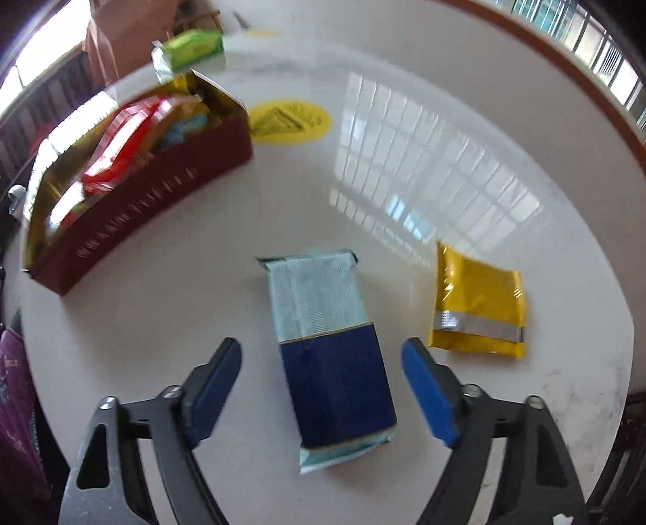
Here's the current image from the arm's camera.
Camera-to-point at [263, 436] range? Round it. Answer: ~12 centimeters
From where this photo was taken, how far away is the point at [433, 202]? Round it. Answer: ~19 centimeters
Taking the point at [506, 318] as the closer one, how much farther is the point at [445, 125]? Round it. Answer: ~12 centimeters
Can you estimate how far the point at [485, 361] is from the point at [472, 346]? Round it. Answer: ~3 centimeters
Let me check the distance from the point at [506, 318] to the point at [428, 320]. Round it. Answer: ~6 centimeters
How far off is the point at [428, 320] from whoever took this picture? Round it. Answer: ~15 centimeters
is the point at [472, 346] further away than 6 centimeters from cam
Return a boolean. Answer: true
